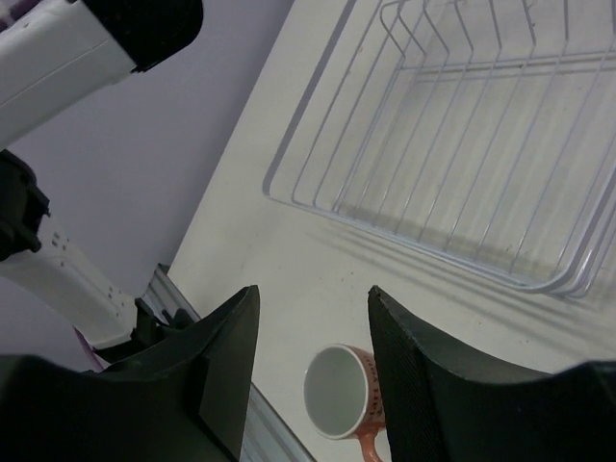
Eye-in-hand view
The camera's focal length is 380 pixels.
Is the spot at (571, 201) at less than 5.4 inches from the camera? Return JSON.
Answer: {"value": false}
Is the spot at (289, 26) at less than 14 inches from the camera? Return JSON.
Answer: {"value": false}
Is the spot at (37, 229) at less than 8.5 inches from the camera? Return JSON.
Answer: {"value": false}
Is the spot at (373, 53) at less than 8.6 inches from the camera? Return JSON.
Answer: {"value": false}
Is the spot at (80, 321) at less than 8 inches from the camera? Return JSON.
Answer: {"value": false}
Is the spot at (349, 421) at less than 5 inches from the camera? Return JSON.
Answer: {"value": false}
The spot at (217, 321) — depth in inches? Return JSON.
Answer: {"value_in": 4.0}
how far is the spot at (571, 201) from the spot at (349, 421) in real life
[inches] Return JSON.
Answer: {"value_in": 9.7}
